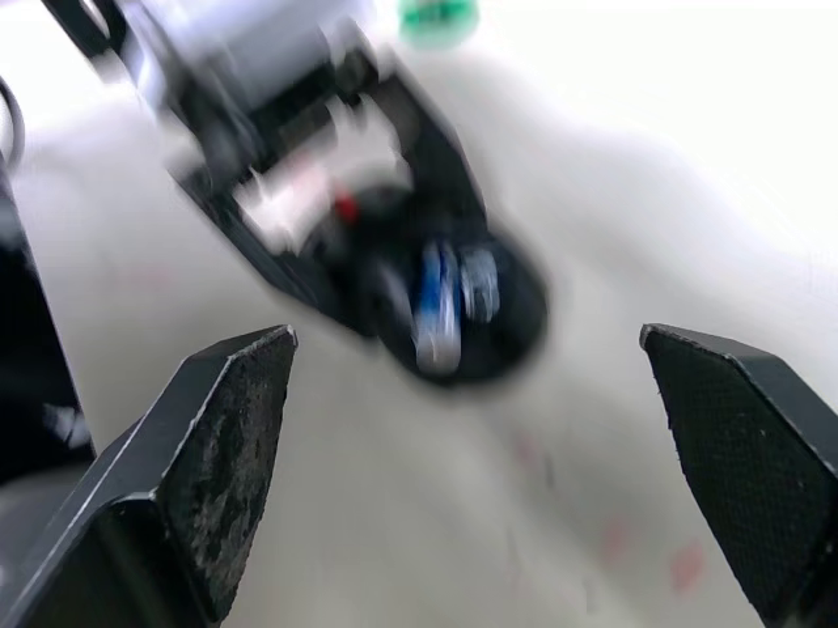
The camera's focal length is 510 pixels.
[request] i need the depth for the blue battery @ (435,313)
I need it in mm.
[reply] The blue battery @ (435,313) sits about 166 mm away.
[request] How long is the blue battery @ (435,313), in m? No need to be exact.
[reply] 0.05 m, roughly.
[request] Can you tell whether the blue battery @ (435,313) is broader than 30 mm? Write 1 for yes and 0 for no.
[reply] 0
